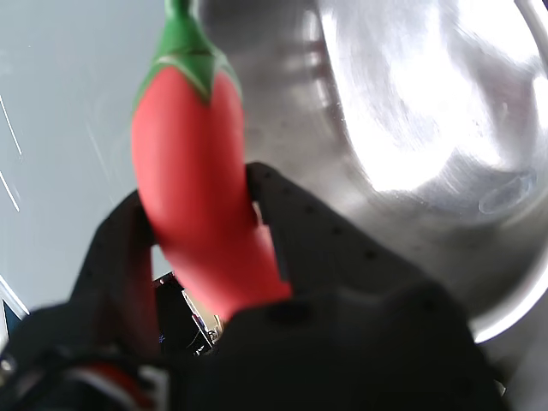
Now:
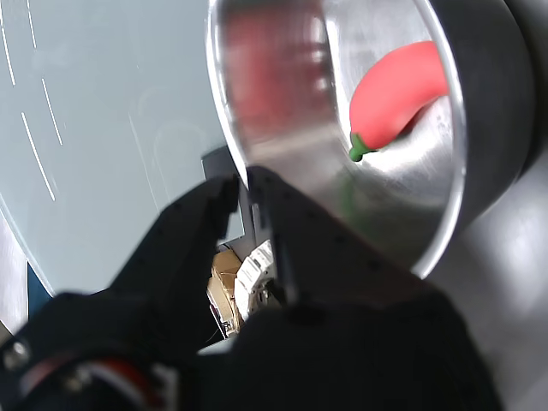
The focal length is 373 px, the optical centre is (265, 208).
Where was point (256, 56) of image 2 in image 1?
[244, 60]
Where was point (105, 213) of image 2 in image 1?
[78, 235]
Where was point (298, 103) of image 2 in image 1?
[293, 109]
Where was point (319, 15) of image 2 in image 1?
[313, 8]
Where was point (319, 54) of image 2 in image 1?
[313, 52]
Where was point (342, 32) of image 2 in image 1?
[340, 27]
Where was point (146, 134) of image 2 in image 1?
[113, 145]
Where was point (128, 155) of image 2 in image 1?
[95, 170]
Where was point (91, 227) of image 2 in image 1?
[65, 251]
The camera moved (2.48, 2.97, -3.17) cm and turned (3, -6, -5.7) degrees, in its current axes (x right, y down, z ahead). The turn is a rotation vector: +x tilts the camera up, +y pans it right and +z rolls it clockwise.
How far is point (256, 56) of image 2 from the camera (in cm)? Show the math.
Same point in image 1: (244, 60)
Lens distortion: too large to triangulate
Depth ≈ 25.4 cm
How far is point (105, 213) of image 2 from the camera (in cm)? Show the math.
Same point in image 1: (78, 235)
Lens distortion: too large to triangulate
Depth ≈ 50.3 cm
